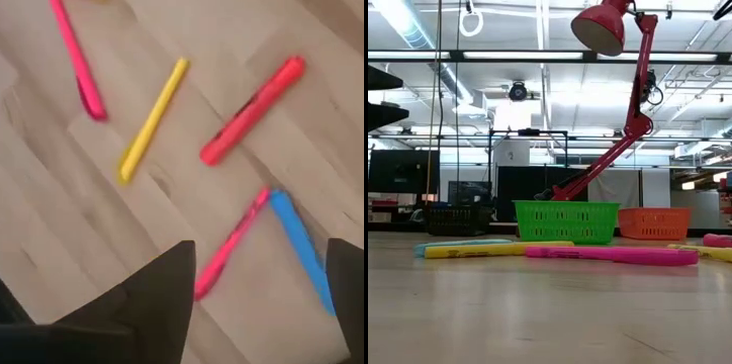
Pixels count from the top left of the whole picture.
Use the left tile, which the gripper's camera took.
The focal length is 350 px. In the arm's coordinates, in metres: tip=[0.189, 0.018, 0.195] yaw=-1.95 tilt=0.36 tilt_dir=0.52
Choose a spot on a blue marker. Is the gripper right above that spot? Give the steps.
Blue marker: pixel (303, 249)
Spot straight below the gripper: (308, 184)
Offset right in the picture ~ -0.002 m
Offset up in the picture ~ -0.056 m
Picture right, in the arm's axes = (cos(yaw), sin(yaw)) = (cos(-1.95), sin(-1.95)) = (-0.370, -0.929)
Picture up, in the arm's axes = (-sin(yaw), cos(yaw)) = (0.929, -0.370)
Move = offset right * picture right + offset up * picture up = -0.002 * (-0.370, -0.929) + (-0.056) * (0.929, -0.370) = (-0.051, 0.023) m
New position = tip + move = (0.189, 0.018) + (-0.051, 0.023) = (0.138, 0.041) m
Distance to move = sqrt((-0.051)**2 + 0.023**2) = 0.056 m
Lined up (within 0.02 m)? 0.056 >= 0.02, so no
